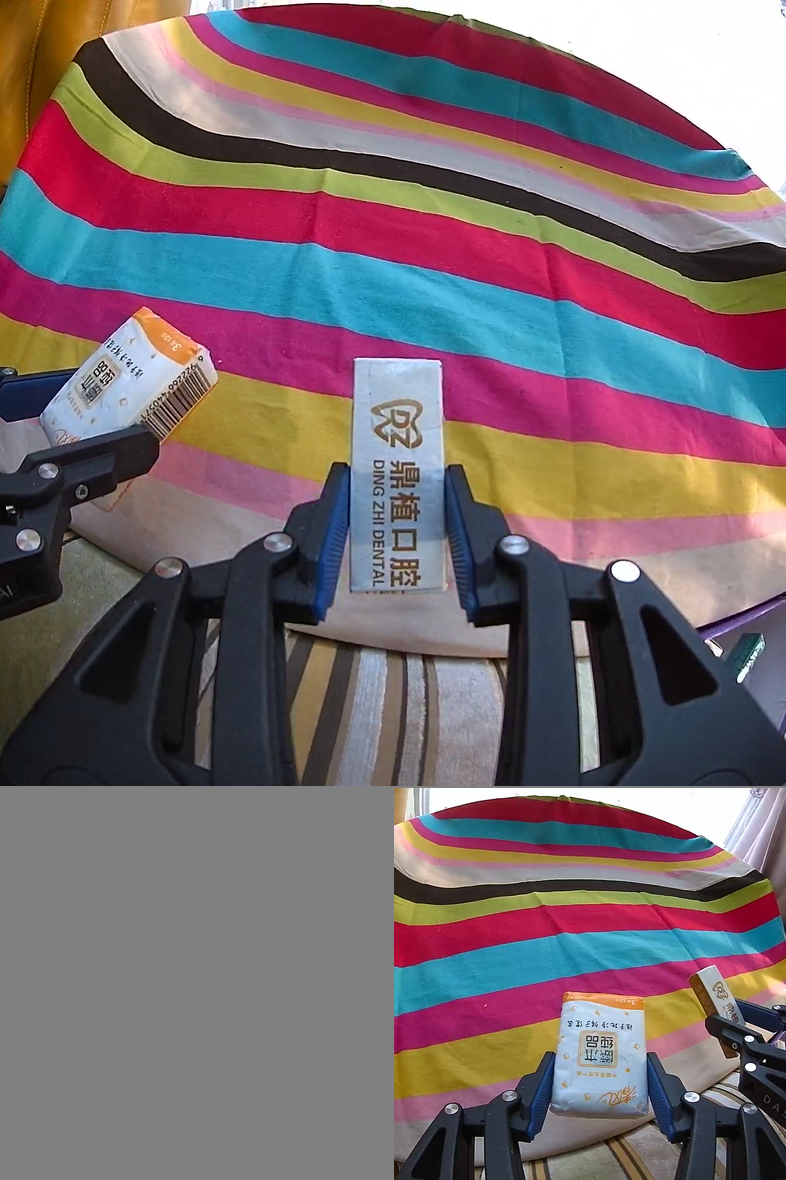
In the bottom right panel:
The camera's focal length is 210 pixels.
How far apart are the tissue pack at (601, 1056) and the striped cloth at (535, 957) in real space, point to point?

151 millimeters.

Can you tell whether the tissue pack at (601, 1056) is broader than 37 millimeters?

Yes.

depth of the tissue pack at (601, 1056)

104 millimeters.

